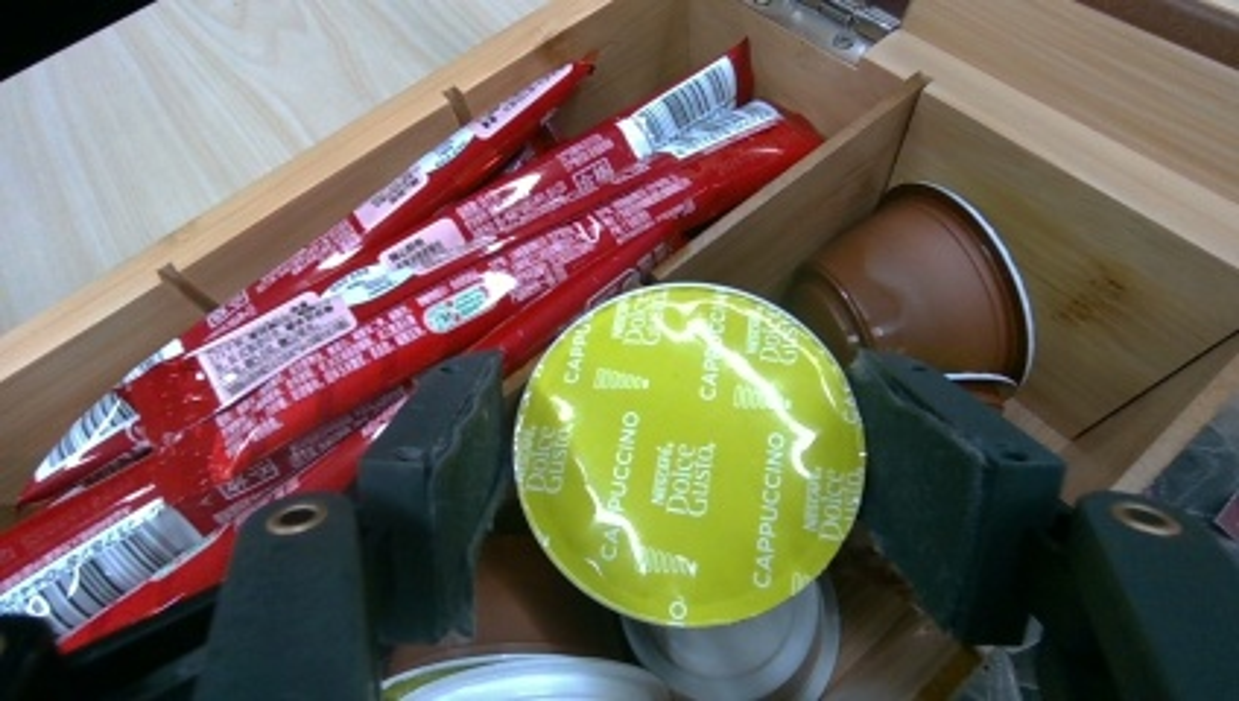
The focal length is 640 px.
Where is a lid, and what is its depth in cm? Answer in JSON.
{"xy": [691, 448], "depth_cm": 8.2}
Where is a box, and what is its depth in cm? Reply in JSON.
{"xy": [1065, 124], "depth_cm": 11.5}
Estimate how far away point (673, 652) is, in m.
0.109
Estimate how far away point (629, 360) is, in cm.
8.8
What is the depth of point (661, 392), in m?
0.085
